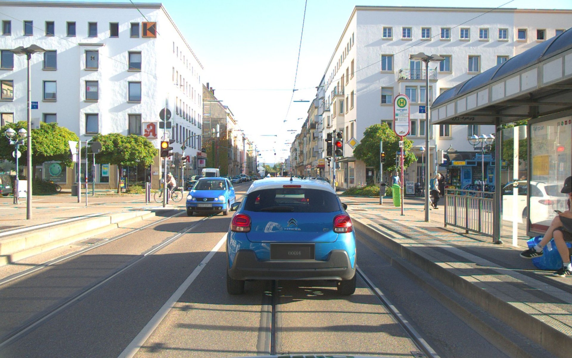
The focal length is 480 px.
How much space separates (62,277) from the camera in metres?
7.36

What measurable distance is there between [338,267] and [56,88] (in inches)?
1966

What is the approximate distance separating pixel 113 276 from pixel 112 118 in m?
44.4

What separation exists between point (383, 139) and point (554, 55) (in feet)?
112

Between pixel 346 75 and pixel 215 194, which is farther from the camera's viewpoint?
pixel 346 75

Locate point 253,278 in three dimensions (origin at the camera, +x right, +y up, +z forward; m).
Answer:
(-0.45, -1.18, 5.81)

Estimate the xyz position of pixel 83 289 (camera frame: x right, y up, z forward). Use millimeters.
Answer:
(-2893, -1500, 6707)

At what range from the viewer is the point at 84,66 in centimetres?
4832

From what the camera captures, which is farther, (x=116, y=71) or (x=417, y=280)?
(x=116, y=71)

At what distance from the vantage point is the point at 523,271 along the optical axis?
6285 mm

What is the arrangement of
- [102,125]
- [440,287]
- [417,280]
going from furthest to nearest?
[102,125] > [417,280] > [440,287]

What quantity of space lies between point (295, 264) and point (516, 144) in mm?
5298

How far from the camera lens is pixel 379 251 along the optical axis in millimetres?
9646

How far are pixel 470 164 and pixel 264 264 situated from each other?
3641 cm

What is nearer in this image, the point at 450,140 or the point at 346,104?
the point at 450,140

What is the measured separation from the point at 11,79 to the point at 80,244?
45343 mm

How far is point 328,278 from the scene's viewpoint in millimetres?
5802

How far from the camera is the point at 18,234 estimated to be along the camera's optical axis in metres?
9.87

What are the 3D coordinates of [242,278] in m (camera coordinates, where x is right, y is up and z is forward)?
(-0.58, -1.19, 5.86)

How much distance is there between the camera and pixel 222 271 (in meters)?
7.80

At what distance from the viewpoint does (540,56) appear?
5644 millimetres

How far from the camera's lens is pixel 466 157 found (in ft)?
133

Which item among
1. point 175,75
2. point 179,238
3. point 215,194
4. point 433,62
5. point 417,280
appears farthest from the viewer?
point 175,75
